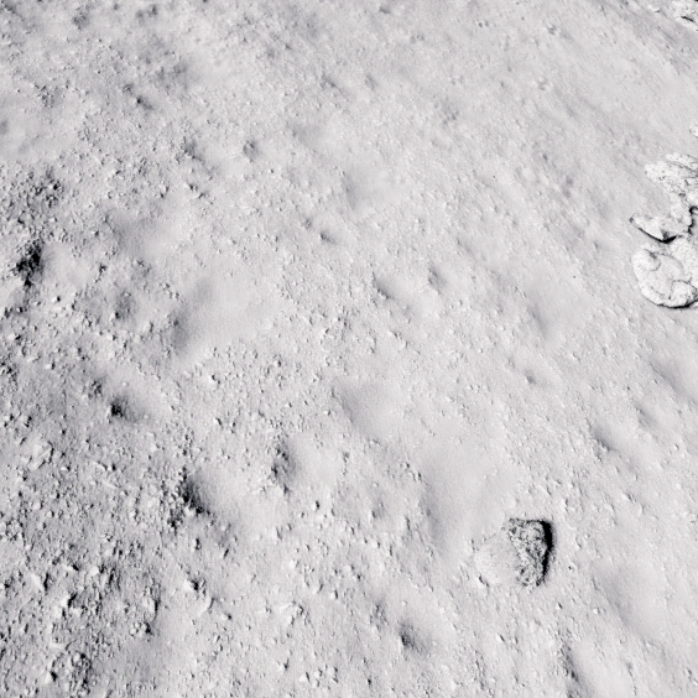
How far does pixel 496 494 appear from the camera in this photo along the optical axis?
17.7 feet

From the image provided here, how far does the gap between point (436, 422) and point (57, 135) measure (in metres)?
7.29

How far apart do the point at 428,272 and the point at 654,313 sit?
188 inches

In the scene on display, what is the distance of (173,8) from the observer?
883cm

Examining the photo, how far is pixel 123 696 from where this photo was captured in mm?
3487

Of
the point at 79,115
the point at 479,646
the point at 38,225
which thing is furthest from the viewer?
the point at 79,115

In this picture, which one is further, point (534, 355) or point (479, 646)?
point (534, 355)

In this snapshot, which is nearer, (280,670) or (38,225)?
(280,670)

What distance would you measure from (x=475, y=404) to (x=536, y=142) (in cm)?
774

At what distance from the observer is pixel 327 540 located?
462cm

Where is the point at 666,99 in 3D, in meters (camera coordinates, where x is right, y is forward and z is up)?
(10.60, 13.19, 8.31)

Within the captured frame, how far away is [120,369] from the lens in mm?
4917

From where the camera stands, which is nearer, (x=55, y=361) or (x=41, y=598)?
(x=41, y=598)

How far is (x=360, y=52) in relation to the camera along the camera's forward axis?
10070 mm

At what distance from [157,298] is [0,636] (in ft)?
12.5

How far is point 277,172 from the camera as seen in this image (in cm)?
732

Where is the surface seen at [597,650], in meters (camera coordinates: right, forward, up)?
(2.99, 4.74, -3.62)

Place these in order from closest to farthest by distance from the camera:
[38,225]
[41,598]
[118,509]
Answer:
[41,598] → [118,509] → [38,225]

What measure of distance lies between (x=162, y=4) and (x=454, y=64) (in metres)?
7.37

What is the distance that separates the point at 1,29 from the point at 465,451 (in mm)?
10313

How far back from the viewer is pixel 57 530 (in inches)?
154

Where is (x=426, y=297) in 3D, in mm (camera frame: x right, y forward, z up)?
(1336, 6806, 882)

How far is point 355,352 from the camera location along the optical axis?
594cm
